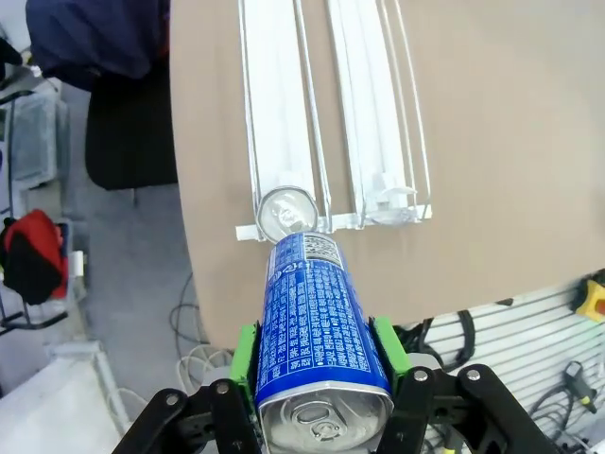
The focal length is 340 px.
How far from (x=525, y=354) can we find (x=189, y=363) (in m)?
1.279

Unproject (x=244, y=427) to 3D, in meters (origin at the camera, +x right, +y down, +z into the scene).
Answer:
(-0.018, 0.051, 0.084)

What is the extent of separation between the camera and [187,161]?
15.82 inches

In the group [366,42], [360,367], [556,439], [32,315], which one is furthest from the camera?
[32,315]

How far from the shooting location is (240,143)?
0.403 meters

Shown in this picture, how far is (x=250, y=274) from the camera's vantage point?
0.423 meters

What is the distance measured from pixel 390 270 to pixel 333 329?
32.9 cm

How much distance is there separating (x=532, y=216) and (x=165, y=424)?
0.522 meters

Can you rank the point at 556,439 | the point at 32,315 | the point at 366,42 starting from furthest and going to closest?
1. the point at 32,315
2. the point at 556,439
3. the point at 366,42

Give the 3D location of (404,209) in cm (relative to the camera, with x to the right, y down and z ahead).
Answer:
(11.5, -4.2, 40.1)

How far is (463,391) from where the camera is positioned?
9.3 centimetres

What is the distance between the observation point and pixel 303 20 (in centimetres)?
38.5

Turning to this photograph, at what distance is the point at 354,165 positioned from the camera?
0.407 metres

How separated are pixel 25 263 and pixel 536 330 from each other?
1676 mm

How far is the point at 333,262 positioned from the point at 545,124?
1.570ft

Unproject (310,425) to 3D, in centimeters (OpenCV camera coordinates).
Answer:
(0.0, 6.0, 10.3)

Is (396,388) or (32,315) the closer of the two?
(396,388)

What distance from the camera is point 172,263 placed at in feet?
4.334

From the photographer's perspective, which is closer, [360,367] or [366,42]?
[360,367]

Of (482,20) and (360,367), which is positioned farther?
(482,20)

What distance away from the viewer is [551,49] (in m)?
0.407

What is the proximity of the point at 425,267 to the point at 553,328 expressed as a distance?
45.8cm

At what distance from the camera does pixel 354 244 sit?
42.5 centimetres
